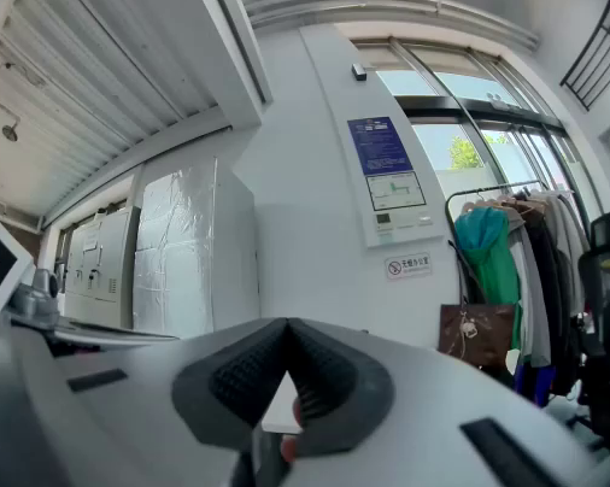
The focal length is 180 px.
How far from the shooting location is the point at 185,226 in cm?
55.5

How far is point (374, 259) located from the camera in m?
0.891

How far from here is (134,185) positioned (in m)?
1.208

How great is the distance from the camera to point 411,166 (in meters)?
0.930

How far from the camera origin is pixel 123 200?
150.0cm

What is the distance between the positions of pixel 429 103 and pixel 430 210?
4.575 ft

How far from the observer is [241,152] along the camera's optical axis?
1.129 metres

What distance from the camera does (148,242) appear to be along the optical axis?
0.571 m

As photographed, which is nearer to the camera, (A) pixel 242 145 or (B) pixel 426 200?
(B) pixel 426 200

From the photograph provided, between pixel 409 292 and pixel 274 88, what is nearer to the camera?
pixel 409 292

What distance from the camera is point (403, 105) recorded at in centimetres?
135.2

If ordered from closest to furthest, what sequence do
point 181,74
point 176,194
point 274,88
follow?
point 176,194, point 181,74, point 274,88

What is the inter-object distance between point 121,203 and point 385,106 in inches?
110.72

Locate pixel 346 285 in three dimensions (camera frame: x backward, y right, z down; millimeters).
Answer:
(-876, 202, 202)

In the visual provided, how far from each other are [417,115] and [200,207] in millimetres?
1993

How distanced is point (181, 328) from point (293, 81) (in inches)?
75.54

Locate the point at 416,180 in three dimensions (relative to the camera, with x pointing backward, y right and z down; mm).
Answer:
(-909, 627, -340)

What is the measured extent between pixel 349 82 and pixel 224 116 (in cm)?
103.8

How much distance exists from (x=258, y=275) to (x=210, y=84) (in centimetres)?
120.5

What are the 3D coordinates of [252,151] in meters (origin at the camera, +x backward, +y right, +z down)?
(-1.119, -0.352, -0.632)

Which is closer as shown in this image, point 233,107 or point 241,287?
point 241,287

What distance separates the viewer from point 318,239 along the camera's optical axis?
0.939 meters

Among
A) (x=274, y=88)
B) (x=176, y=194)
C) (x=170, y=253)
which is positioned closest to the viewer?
(x=170, y=253)
